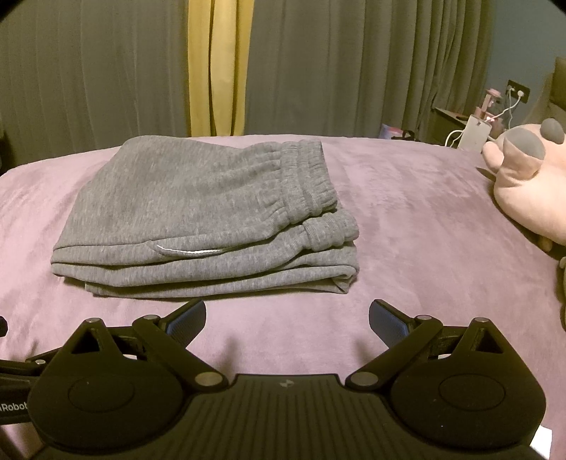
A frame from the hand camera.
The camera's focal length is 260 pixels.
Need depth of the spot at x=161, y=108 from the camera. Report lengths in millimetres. 1062
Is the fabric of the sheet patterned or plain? Plain, with slight wrinkles
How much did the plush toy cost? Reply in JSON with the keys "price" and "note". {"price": null, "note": "The photo can't tell me what the plush toy cost."}
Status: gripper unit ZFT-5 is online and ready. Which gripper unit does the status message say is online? The status message says gripper unit ZFT-5 is online.
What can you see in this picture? I can see folded grey fabric on a pink-covered bed, grey and yellow curtains, a plush toy, some white cables and a black gripper.
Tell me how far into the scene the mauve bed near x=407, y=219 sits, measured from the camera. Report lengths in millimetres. 403
